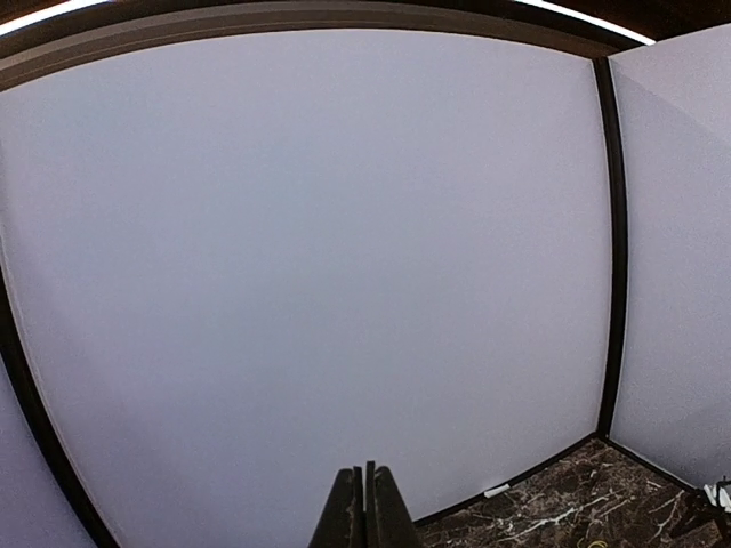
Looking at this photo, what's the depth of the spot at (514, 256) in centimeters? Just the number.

69.1

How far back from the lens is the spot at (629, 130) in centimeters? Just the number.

69.1

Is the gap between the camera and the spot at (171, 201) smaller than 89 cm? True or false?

true

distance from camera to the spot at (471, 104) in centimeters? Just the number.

61.6

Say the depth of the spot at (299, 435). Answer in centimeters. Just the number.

61.6

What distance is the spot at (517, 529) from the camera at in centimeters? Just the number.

62.5

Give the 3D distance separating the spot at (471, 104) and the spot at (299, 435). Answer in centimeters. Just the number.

63.6

